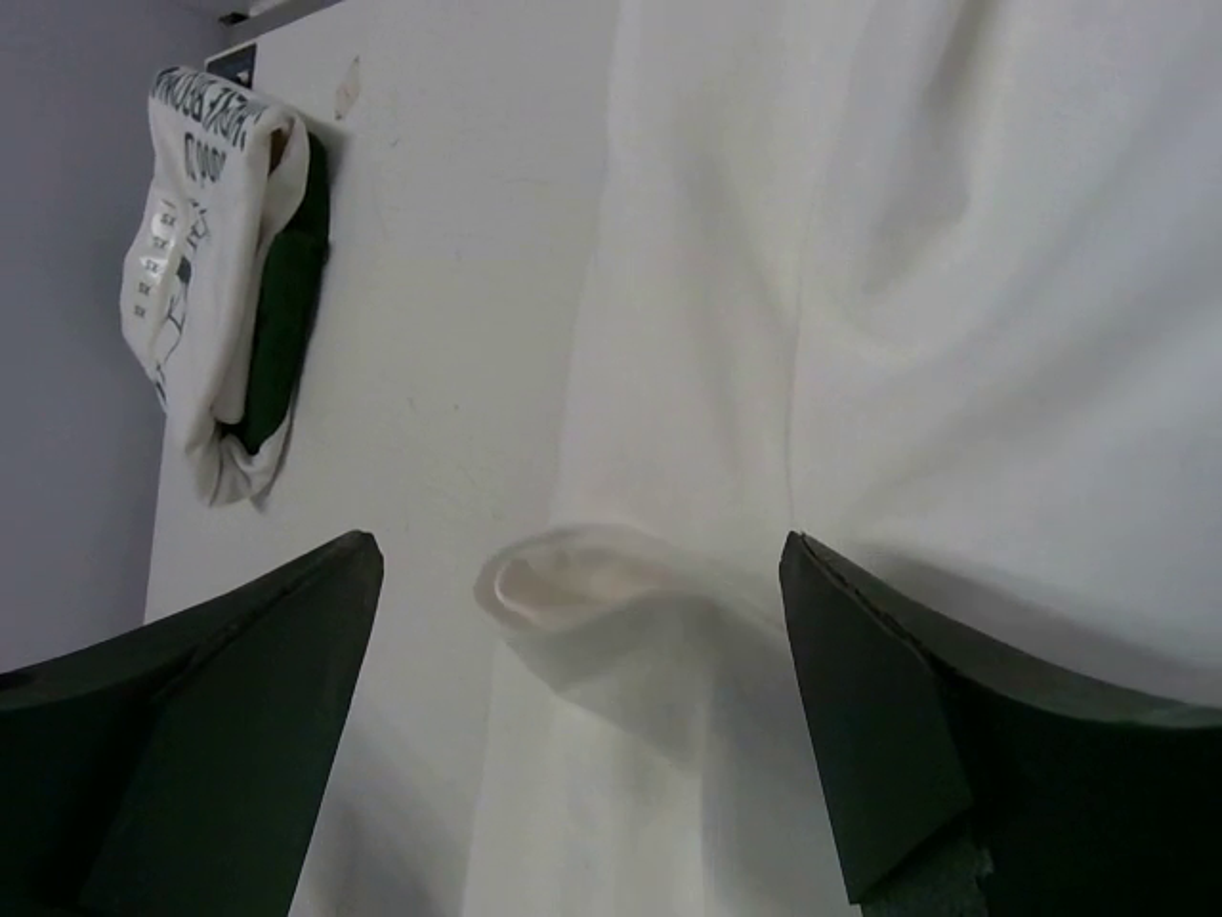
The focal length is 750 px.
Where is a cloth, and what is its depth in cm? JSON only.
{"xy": [231, 167], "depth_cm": 40.6}
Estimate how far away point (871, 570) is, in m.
0.18
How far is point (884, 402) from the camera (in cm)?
18.5
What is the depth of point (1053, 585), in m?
0.16
